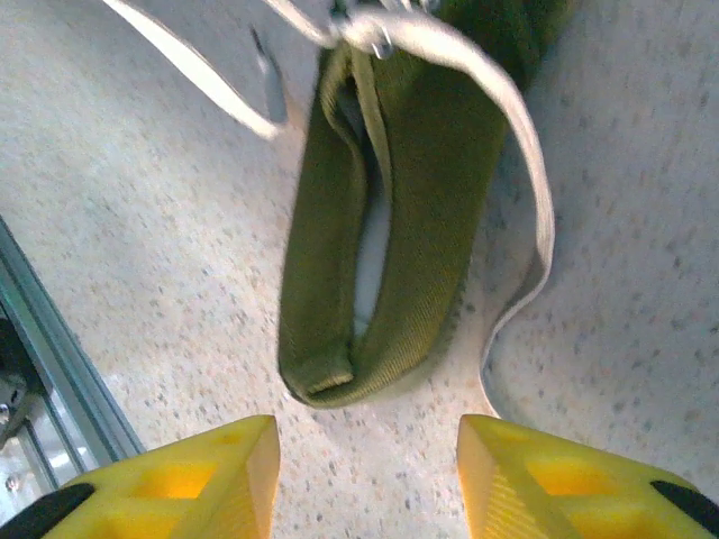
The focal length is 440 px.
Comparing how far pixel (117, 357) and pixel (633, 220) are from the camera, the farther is pixel (117, 357).
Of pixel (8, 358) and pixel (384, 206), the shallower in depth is pixel (384, 206).
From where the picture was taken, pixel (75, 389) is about three hundred four millimetres away.
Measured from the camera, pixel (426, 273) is one hundred forty-eight millimetres away.
